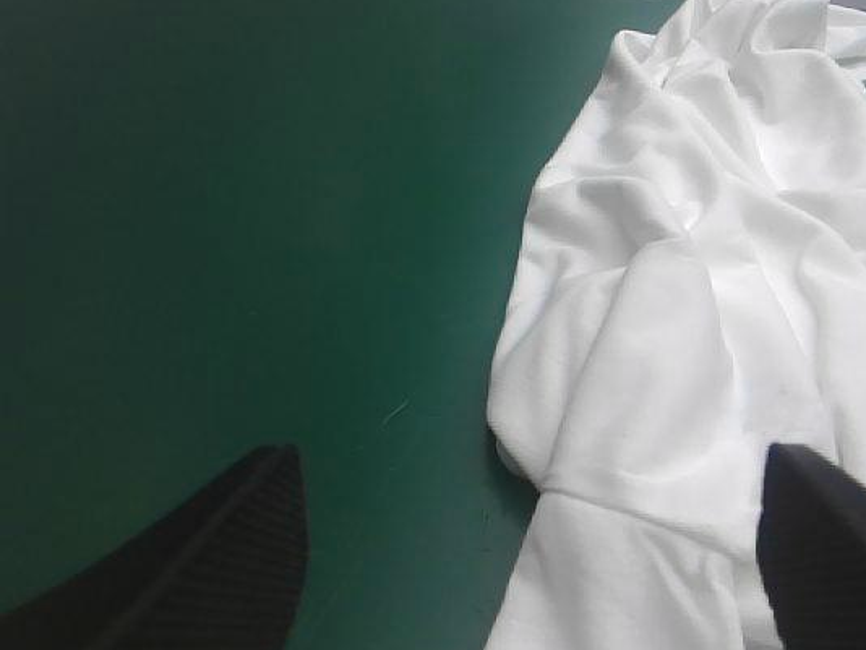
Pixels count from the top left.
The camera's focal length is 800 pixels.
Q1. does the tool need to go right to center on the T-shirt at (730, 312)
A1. Yes.

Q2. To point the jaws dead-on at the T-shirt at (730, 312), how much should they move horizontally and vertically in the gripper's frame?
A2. 8.1 cm right, then 4.5 cm down.

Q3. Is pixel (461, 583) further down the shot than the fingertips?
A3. Yes.

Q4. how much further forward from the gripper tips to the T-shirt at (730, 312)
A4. About 18.4 cm.

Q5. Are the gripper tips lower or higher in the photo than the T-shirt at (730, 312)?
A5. Lower.

